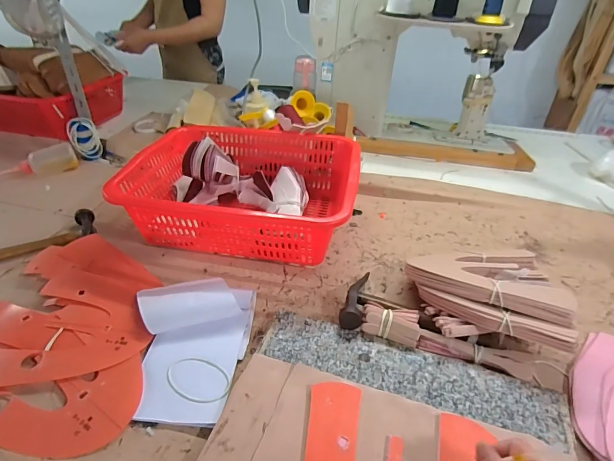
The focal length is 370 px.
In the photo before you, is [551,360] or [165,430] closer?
[165,430]

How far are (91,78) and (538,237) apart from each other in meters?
1.148

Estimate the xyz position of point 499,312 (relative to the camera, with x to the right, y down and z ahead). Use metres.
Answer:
(0.268, 0.114, 0.519)

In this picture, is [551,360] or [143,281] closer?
[551,360]

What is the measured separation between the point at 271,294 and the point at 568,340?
16.66 inches

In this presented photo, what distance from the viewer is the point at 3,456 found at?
40.7 cm

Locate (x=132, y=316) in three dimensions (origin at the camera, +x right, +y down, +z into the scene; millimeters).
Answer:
(-259, 127, 551)

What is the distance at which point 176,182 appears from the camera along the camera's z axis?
76.4 centimetres

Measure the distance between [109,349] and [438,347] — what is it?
1.514ft

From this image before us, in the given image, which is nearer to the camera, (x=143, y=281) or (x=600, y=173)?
(x=143, y=281)

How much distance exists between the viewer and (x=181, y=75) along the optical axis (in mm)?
1401

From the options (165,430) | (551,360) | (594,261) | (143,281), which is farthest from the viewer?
(594,261)

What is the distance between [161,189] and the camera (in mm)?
752

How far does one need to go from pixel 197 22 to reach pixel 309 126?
0.732 meters

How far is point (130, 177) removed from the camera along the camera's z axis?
26.48 inches

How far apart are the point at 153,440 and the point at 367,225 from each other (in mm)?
532

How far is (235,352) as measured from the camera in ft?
1.700

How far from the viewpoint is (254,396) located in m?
0.458

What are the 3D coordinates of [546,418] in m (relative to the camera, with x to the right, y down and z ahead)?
(0.291, 0.229, 0.452)

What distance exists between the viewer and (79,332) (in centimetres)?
52.0

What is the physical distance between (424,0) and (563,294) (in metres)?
0.698

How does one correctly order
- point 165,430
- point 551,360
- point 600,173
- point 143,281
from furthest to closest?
point 600,173 → point 143,281 → point 551,360 → point 165,430

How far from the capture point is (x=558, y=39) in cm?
177.7
